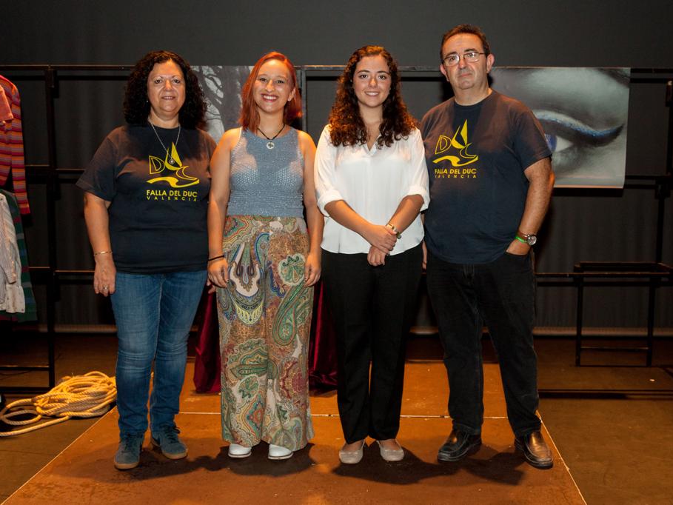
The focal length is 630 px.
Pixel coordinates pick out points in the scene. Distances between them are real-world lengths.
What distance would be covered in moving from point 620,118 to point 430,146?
79.5 inches

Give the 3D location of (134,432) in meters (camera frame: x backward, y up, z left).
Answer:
(-2.66, -0.75, 0.84)

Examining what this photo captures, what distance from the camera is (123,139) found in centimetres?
253

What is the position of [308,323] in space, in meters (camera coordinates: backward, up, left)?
(-2.62, -0.29, 0.12)

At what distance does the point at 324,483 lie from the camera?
2.48 meters

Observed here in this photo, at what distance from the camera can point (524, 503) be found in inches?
91.8

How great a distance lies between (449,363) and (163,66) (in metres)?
1.69

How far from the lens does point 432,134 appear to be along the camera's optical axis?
2638 mm

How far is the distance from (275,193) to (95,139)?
121 inches

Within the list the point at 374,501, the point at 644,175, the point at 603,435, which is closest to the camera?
the point at 374,501

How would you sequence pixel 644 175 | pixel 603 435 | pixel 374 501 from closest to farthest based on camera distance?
pixel 374 501 → pixel 603 435 → pixel 644 175

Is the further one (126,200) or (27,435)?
(27,435)

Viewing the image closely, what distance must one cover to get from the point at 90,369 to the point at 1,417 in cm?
93

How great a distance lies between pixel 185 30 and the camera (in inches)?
194

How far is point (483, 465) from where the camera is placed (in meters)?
2.64

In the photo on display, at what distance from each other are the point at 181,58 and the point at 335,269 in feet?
3.53

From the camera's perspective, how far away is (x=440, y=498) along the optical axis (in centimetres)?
237

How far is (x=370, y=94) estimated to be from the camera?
94.8 inches

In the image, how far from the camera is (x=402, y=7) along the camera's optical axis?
16.0 ft

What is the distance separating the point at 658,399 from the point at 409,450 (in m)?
1.81

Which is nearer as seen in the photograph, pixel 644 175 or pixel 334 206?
pixel 334 206

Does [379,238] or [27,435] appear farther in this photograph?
[27,435]

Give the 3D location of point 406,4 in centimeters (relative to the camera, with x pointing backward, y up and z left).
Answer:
(-488, 191, -54)
